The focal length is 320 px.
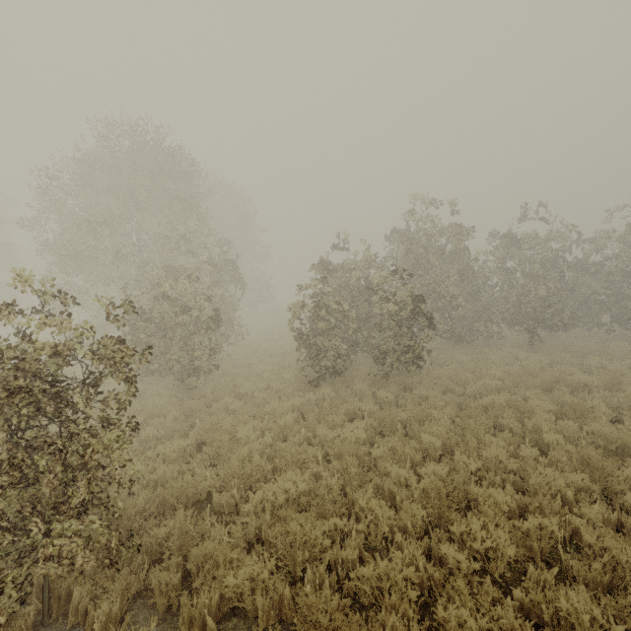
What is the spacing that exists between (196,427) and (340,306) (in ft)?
18.5

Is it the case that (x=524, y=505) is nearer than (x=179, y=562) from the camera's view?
No

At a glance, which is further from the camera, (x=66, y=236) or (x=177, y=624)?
(x=66, y=236)

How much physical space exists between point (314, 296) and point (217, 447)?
612 cm

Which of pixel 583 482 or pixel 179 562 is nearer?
pixel 179 562

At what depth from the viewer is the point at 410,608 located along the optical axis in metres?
3.59

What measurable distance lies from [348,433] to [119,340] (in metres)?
5.24

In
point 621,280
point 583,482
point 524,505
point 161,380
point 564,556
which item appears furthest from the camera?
point 621,280

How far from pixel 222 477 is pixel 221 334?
30.4 ft

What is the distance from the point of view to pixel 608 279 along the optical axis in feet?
50.6

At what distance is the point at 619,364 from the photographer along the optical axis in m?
12.2

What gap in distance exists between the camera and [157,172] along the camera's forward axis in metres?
14.9

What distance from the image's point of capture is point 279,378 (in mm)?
12336

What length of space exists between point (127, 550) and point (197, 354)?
690 centimetres

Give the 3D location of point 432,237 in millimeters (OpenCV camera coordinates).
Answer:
(5106, -3426, 13789)

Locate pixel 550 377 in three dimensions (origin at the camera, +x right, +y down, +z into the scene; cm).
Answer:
(788, 207, 1058)

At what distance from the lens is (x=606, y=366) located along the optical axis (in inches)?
477

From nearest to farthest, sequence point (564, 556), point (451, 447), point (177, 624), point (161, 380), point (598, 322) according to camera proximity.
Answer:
point (177, 624), point (564, 556), point (451, 447), point (161, 380), point (598, 322)

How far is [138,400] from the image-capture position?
1123 centimetres

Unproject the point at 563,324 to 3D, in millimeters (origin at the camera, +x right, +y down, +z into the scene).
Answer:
(11850, 448, 15078)

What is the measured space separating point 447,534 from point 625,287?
17.9 meters

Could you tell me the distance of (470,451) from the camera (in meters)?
6.46
